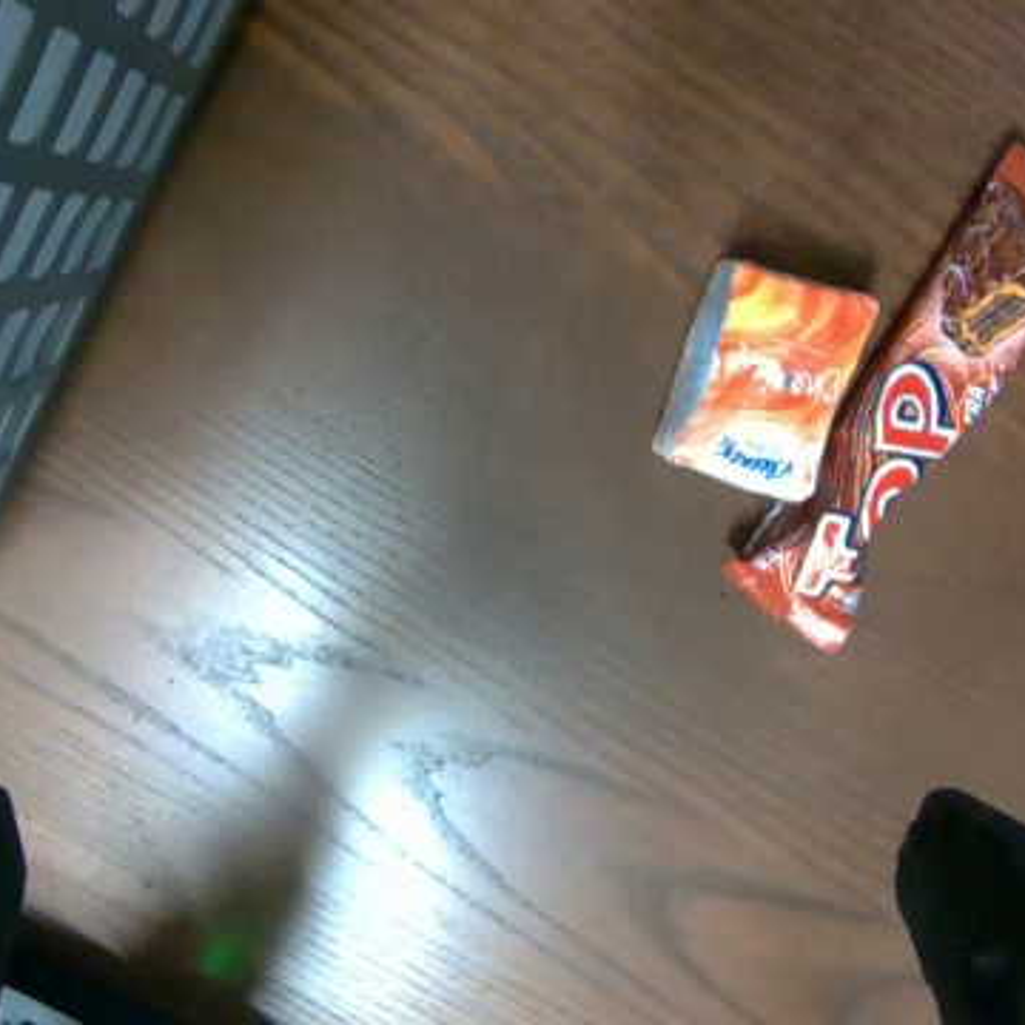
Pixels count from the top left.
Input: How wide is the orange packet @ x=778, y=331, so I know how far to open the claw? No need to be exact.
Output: 5 centimetres.
